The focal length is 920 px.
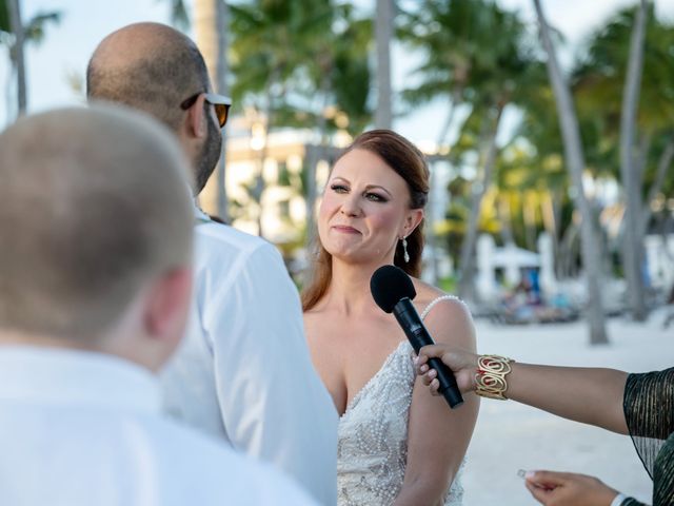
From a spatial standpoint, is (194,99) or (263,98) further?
(263,98)

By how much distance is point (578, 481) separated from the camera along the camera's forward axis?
2.12 m

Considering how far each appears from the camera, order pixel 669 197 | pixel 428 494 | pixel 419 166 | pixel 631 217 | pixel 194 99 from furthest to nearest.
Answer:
pixel 669 197 → pixel 631 217 → pixel 419 166 → pixel 428 494 → pixel 194 99

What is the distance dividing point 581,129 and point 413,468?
54.5m

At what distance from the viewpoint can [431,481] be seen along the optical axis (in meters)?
3.01

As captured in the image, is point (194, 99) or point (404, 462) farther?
point (404, 462)

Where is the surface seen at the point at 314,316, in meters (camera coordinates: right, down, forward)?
(-0.09, 0.26, 3.71)

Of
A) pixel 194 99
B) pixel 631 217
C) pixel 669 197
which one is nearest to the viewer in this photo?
pixel 194 99

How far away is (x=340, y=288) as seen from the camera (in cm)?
369

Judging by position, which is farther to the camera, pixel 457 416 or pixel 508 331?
pixel 508 331

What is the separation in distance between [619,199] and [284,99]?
25.5 metres

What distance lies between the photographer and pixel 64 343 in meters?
0.98

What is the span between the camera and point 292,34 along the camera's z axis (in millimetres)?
35719

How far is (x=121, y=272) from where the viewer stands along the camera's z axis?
96cm

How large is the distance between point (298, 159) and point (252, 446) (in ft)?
247

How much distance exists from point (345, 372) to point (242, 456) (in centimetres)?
243

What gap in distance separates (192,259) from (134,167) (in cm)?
13

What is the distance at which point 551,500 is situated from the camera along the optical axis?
7.11ft

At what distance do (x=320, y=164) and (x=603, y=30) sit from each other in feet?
107

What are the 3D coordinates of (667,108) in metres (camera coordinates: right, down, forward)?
(13.07, -5.73, 36.28)

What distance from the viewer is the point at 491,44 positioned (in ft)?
121

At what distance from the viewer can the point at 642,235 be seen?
37.1 meters

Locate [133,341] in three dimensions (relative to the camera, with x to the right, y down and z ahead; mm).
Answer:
(-226, 98, 1019)
